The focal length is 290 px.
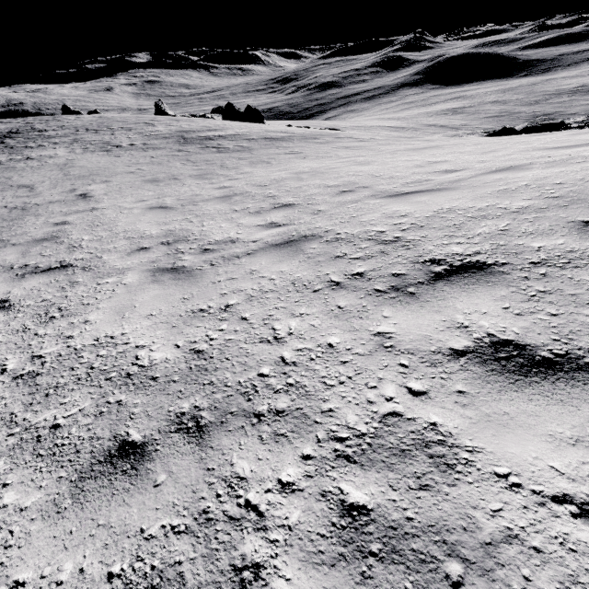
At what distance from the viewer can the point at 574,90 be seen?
218 feet

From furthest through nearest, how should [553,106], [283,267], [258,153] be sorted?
1. [553,106]
2. [258,153]
3. [283,267]

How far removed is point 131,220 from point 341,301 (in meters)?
6.12

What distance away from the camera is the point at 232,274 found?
3.61m

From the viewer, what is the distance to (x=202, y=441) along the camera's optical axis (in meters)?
1.66

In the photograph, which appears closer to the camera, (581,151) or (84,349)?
(84,349)

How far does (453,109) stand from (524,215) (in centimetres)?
8997

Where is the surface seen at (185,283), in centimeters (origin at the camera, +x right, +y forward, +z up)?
(-134, 362, 13)

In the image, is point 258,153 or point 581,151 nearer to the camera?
point 581,151

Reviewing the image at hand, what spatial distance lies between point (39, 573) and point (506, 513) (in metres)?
1.95

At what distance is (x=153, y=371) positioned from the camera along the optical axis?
224cm

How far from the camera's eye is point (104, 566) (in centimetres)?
126

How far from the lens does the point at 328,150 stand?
12.9 meters

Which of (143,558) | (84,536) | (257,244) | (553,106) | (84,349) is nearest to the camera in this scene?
(143,558)

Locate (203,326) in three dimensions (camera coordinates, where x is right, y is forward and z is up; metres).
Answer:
(-0.82, 2.67, -0.29)

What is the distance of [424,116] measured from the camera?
2623 inches

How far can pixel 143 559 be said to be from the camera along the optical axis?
125 cm

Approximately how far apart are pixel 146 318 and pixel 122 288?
3.89 feet

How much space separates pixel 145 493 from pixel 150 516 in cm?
12

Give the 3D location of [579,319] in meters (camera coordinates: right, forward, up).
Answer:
(1.73, 1.79, -0.15)

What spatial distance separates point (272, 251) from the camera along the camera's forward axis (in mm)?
4008

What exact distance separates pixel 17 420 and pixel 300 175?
25.3 ft

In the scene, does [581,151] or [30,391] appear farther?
[581,151]
